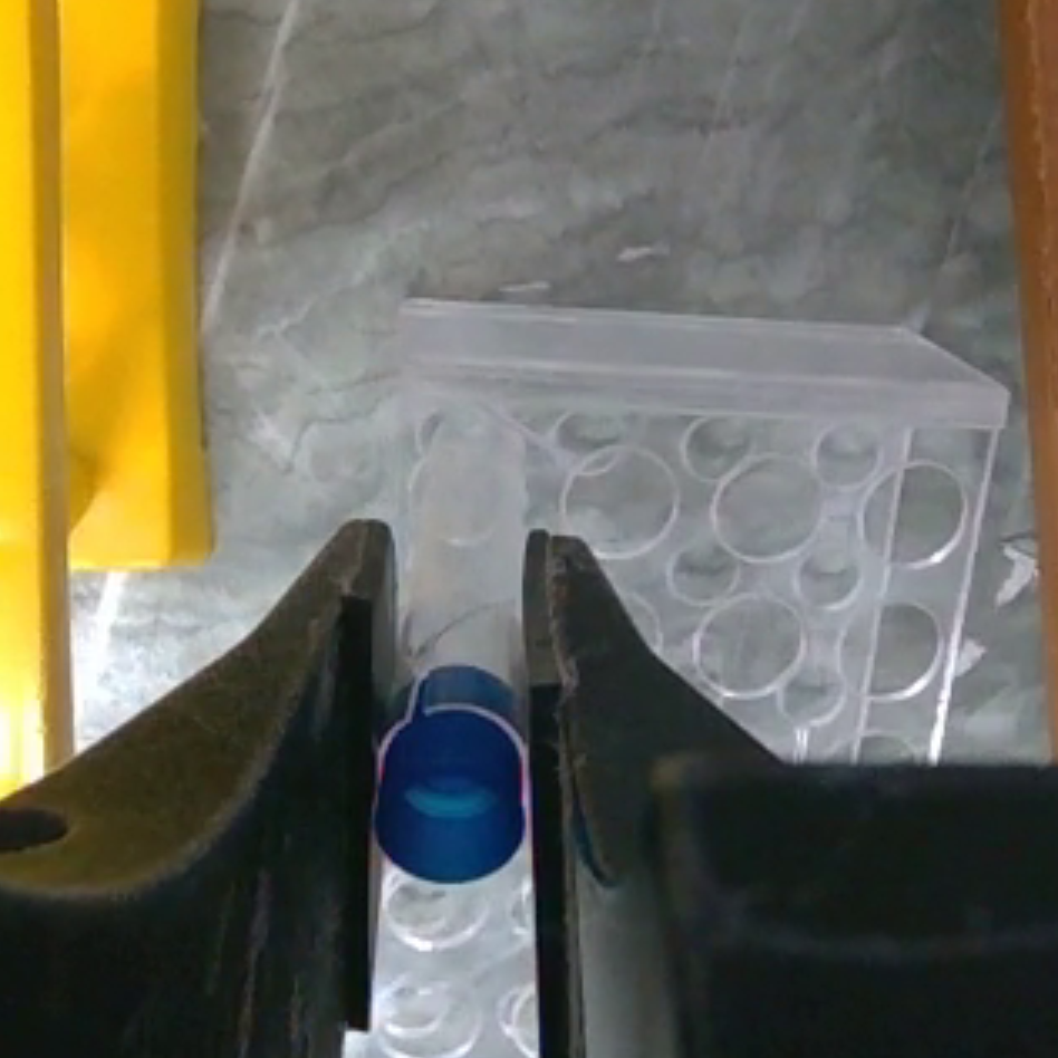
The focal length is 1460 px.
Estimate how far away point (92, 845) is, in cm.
7.3
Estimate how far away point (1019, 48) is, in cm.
18.2
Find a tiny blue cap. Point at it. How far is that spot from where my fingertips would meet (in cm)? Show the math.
Where the fingertips would meet: at (468, 568), depth ~ 14.9 cm
Tiny blue cap: at (453, 758), depth ~ 11.8 cm
Ahead = object depth - fingertip depth = 11.8 - 14.9 = -3.1 cm
Right of the fingertips ~ 0.0 cm
Down from the fingertips ~ 1.2 cm
Distance = sqrt(ahead**2 + right**2 + down**2) = sqrt((-3.1)**2 + 0.0**2 + 1.2**2) = 3.3 cm
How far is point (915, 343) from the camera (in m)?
0.212
